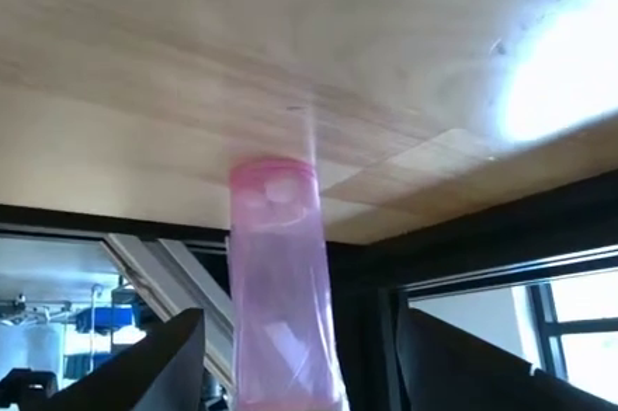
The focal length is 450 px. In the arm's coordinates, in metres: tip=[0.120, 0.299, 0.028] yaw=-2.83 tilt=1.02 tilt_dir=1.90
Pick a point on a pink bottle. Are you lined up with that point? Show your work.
Pink bottle: at (290, 401)
Going straight down, the gripper lands at: (302, 168)
Gap right in the image ≈ -0.006 m
Gap up in the image ≈ 0.011 m (measured parallel to the ground, though from here the point appears below the landing spot)
Image right, in the arm's axes = (cos(yaw), sin(yaw)) = (cos(-2.83), sin(-2.83)) = (-0.952, -0.307)
Image up, in the arm's axes = (-sin(yaw), cos(yaw)) = (0.307, -0.952)
Move = gap right * image right + gap up * image up = -0.006 * (-0.952, -0.307) + 0.011 * (0.307, -0.952) = (0.009, -0.009) m
New position = tip + move = (0.120, 0.299) + (0.009, -0.009) = (0.129, 0.290) m
Length of the move = sqrt(0.009^2 + (-0.009)^2) = 0.013 m
Lined up (within 0.02 m)? 0.013 < 0.02, so yes
